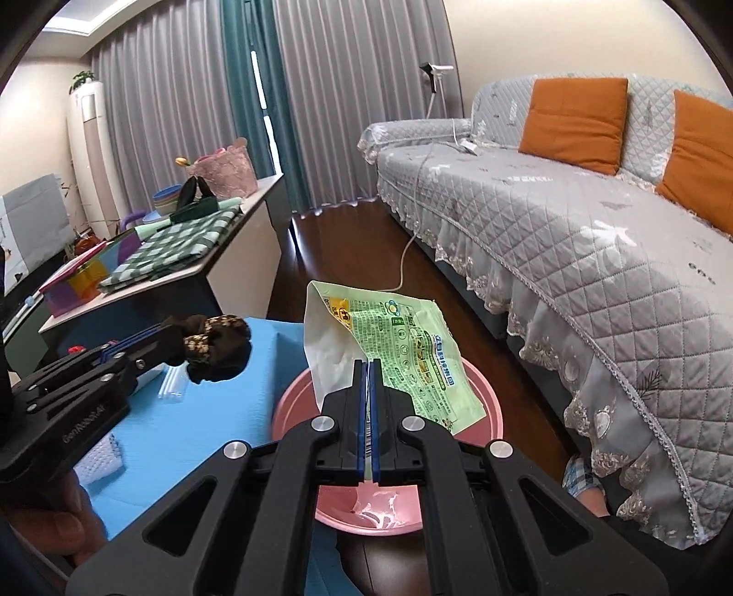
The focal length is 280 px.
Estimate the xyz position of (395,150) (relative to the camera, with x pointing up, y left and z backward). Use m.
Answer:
(0.799, -0.155, -1.339)

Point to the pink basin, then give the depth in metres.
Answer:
[292,398], 0.323 metres

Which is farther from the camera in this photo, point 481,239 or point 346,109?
point 346,109

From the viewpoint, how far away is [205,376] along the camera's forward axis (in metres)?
0.16

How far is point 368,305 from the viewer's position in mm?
159

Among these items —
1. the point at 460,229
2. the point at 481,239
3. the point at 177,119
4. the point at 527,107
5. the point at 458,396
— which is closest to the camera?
the point at 458,396

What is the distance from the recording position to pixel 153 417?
25.6cm

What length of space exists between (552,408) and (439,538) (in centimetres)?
62.5

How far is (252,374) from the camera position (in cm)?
30.8

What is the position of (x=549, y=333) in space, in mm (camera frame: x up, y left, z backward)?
(-55, -311, -403)

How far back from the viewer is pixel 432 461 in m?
0.06

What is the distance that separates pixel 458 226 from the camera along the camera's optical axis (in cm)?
67.2

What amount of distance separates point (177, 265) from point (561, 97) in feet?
4.24

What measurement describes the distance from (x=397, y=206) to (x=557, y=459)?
1174 mm

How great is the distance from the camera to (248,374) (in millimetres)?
309

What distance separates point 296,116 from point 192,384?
6.729ft

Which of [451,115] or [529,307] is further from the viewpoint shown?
[451,115]

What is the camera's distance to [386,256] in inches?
48.45
